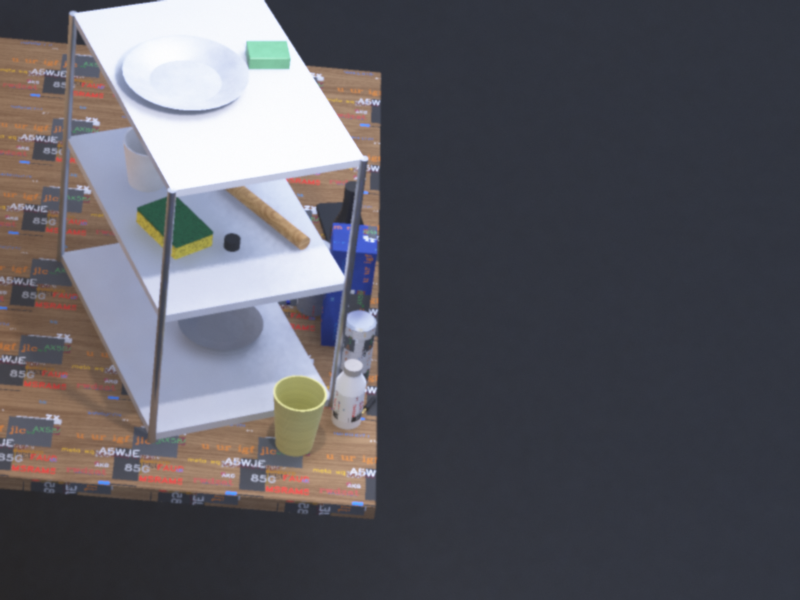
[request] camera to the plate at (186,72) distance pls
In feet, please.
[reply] Close to 16.2 ft.
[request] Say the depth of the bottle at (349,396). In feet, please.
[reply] I'd estimate 16.6 ft.
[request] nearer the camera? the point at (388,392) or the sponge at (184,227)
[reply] Going with the sponge at (184,227).
